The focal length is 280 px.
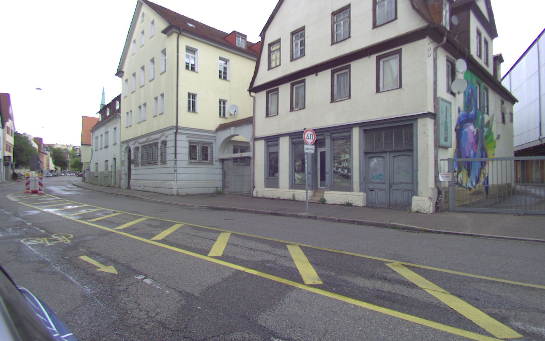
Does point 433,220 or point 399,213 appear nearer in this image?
point 433,220

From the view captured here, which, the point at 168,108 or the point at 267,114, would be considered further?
the point at 168,108

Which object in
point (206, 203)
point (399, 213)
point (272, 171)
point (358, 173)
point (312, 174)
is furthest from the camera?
point (272, 171)

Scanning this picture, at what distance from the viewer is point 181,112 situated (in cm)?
1927

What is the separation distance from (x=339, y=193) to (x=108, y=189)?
24101 millimetres

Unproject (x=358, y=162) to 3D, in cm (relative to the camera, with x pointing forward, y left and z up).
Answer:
(1257, -399, 31)

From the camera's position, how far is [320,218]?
999 centimetres

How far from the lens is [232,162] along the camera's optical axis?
2214 cm

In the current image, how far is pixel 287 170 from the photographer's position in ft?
51.3

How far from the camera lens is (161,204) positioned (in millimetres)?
15345

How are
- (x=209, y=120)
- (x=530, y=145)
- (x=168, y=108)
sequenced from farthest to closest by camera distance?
1. (x=530, y=145)
2. (x=209, y=120)
3. (x=168, y=108)

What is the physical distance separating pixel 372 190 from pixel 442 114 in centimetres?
412

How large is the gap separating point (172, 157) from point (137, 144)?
713 centimetres

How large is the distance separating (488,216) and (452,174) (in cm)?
179

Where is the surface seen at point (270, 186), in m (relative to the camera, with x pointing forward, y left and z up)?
(16.58, -0.15, -0.99)

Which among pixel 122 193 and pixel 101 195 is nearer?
pixel 101 195

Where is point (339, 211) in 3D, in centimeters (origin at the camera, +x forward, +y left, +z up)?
(1121, -281, -161)

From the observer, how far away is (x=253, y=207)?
1264 centimetres

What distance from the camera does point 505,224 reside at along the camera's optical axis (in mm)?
8251

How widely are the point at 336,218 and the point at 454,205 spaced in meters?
4.69

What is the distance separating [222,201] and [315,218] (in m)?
6.92

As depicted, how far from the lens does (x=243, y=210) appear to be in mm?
12256

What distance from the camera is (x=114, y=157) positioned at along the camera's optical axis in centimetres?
2920
